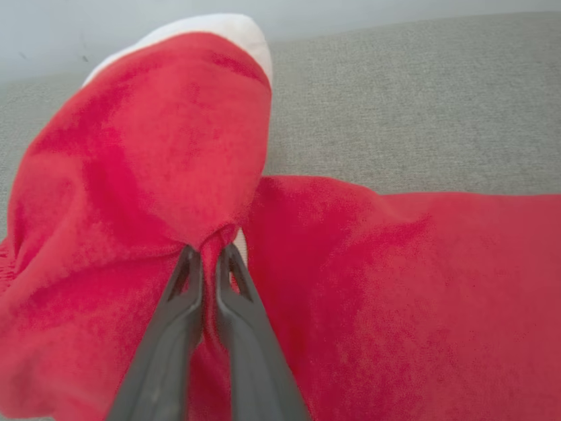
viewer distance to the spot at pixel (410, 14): 40 centimeters.
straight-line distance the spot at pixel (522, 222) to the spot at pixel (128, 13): 43 centimeters.
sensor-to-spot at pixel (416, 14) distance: 40 centimeters.
